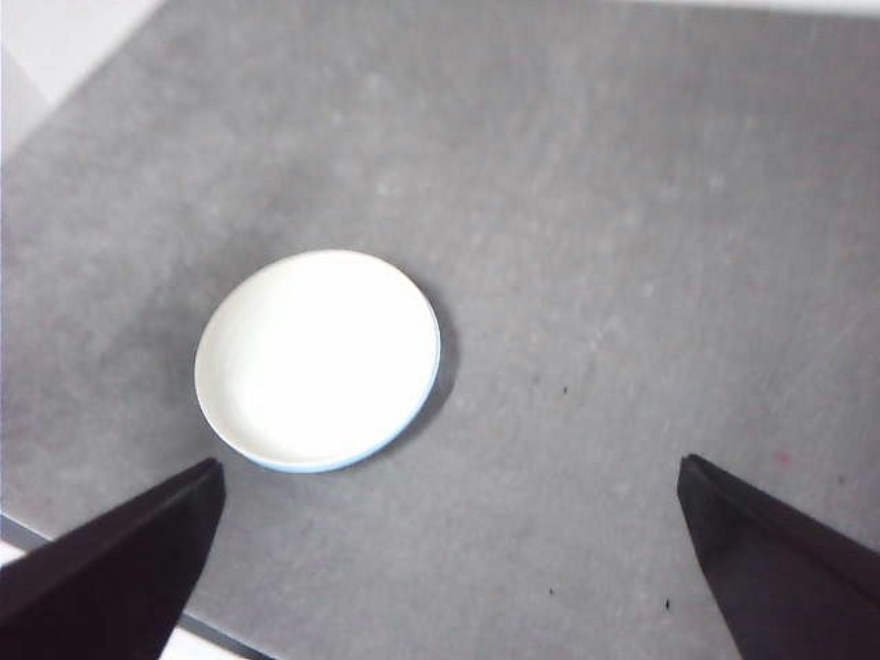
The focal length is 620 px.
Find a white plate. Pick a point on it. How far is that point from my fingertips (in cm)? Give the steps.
Where the fingertips would meet: pixel (456, 476), depth ≈ 12.3 cm
White plate: pixel (319, 354), depth ≈ 53.9 cm
Ahead = object depth − fingertip depth = 53.9 − 12.3 = 41.6 cm
Right of the fingertips ≈ -11.5 cm
Down from the fingertips ≈ -0.7 cm
Total distance = √(ahead² + right² + down²) = √(41.6² + (-11.5)² + (-0.7)²) = 43.2 cm
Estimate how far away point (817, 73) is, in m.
0.63
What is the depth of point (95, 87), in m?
0.84
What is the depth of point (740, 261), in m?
0.53
